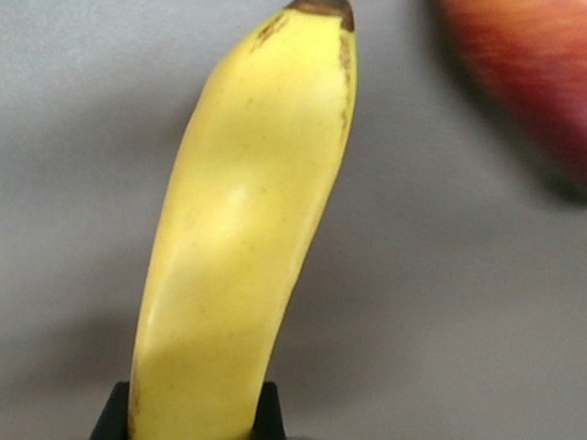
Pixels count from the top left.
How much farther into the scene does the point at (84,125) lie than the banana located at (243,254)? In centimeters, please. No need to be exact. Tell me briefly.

Close to 6 centimetres.

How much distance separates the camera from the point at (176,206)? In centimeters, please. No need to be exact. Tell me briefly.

The camera is 11 centimetres from the point at (176,206).

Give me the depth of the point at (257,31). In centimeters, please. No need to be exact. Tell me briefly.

Approximately 10 centimetres.

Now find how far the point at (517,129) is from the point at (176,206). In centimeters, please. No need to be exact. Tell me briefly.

13 centimetres

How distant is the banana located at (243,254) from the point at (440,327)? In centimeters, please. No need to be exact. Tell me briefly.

Just about 13 centimetres.

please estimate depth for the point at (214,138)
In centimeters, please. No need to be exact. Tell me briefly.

I'd say 10 centimetres.

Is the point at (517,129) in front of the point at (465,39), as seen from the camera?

no

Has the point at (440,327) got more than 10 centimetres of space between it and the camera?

yes

